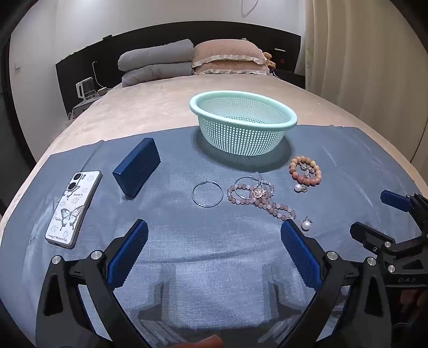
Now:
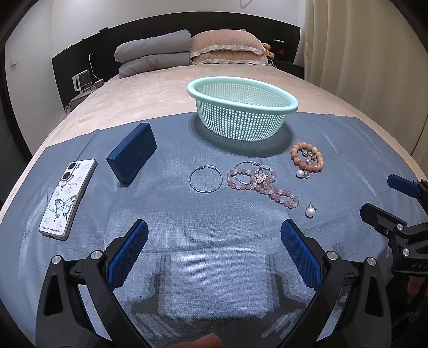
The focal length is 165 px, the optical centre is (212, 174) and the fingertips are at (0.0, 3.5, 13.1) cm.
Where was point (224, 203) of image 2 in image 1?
[224, 217]
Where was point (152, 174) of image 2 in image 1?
[156, 188]
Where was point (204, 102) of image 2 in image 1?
[206, 119]
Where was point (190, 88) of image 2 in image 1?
[192, 104]
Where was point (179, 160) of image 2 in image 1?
[181, 175]
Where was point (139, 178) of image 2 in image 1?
[144, 191]
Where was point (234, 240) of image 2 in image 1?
[233, 252]
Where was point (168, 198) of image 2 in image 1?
[171, 212]
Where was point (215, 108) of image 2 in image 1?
[217, 125]
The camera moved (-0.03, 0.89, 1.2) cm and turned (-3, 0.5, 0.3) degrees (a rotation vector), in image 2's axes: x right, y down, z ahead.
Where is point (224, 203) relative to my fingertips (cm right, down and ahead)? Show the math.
Match in image 1: (224, 217)
Lens distortion: small
Corrected for the turn = (224, 217) rotated by (3, -0.5, -0.3) degrees = (223, 208)
Disparity in y = 208 - 203 = 5 px, too small to triangulate
Depth ≈ 19.2 cm
Right of the camera = (x - centre x) × depth / focal length = (224 - 212) × 19.2 / 165 = 1.4 cm
Down from the camera = (y - centre y) × depth / focal length = (203 - 174) × 19.2 / 165 = 3.4 cm
Offset = (right, down, depth) - fingertips = (1.4, 3.4, 19.2) - (0.0, 3.5, 13.1) = (1.4, -0.1, 6.1) cm
Would the fingertips close on that exact spot? no
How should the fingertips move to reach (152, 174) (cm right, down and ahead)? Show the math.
Match in image 1: (156, 188)
Lens distortion: small
Corrected for the turn = (156, 188) rotated by (3, -0.5, -0.3) degrees = (155, 180)
Disparity in y = 180 - 174 = 6 px, too small to triangulate
Depth ≈ 22.9 cm
Right of the camera ≈ -8.7 cm
Down from the camera ≈ -0.1 cm
Offset = (right, down, depth) - fingertips = (-8.7, -0.1, 22.9) - (0.0, 3.5, 13.1) = (-8.7, -3.6, 9.8) cm
Would the fingertips close on that exact spot? no
